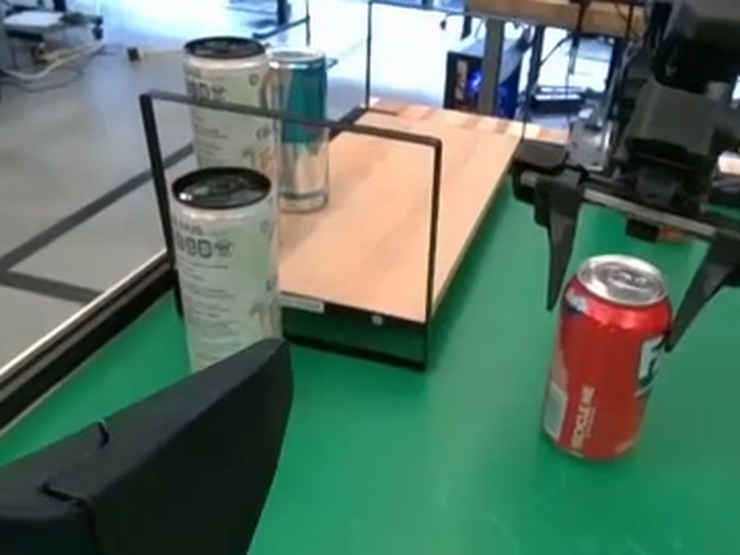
Prompt: Seen from the wrist camera, should the robot steer its gripper left or right to retreat from the silver can seen at 223,204?
Response: Right

Prompt: If the robot pushed the red can seen at 615,311 sideways toward the silver can seen at 223,204, would it push to the left or right, as seen by the camera?
Response: Left

Prompt: Tearing strips off a print of this image starting at its top, which of the red can seen at 615,311 or the silver can seen at 223,204 is torn away first?
Response: The silver can

